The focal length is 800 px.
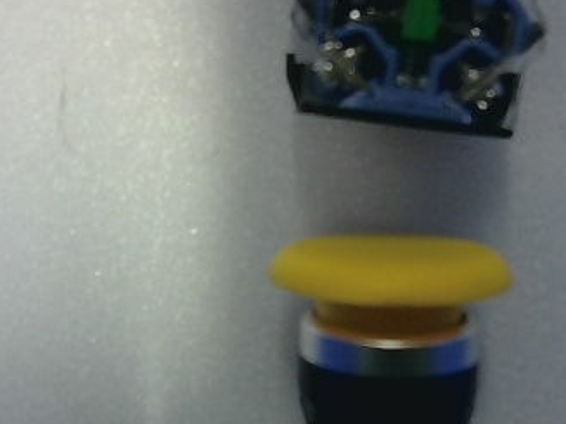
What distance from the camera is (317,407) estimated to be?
0.13 metres

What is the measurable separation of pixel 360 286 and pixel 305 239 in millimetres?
31

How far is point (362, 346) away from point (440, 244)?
31mm

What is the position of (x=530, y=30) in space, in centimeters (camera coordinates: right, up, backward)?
(3.7, 2.7, -11.9)

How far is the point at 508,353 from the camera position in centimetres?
15.2

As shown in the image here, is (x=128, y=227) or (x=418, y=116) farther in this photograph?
(x=128, y=227)

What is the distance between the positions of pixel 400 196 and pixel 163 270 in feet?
0.15

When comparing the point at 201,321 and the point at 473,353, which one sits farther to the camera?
the point at 201,321

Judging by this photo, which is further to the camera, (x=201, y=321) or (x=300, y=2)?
(x=201, y=321)

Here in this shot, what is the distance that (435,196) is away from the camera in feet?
0.49

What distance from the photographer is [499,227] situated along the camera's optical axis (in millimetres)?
150

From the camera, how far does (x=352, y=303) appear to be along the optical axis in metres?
0.12

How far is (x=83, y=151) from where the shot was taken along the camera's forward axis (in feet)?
0.48

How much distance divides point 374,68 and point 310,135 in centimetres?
3.1

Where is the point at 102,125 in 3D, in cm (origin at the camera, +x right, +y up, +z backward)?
(-3.3, 1.6, -14.7)

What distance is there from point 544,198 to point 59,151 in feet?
0.29

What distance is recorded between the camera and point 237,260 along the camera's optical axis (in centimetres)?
15.0

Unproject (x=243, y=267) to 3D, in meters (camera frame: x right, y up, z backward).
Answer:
(-0.007, -0.010, -0.150)

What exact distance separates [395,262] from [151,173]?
0.165 feet

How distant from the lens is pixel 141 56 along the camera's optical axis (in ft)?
0.48

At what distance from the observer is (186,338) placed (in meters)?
0.15
